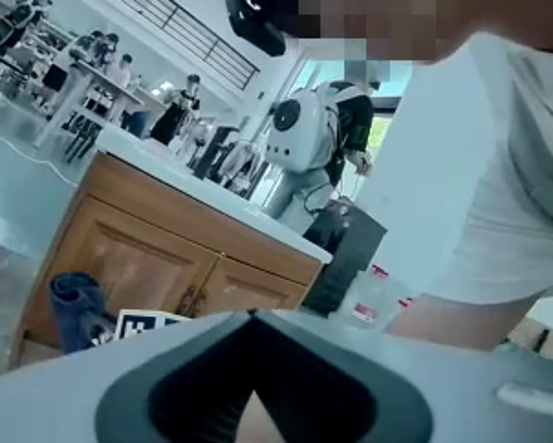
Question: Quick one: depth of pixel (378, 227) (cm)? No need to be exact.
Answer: 231

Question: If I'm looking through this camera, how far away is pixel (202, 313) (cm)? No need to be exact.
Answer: 57

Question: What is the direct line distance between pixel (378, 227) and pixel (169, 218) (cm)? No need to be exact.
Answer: 212

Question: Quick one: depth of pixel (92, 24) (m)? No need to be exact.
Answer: 4.30

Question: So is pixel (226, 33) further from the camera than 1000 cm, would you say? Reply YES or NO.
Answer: NO.

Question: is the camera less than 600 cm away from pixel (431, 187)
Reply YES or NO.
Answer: YES.

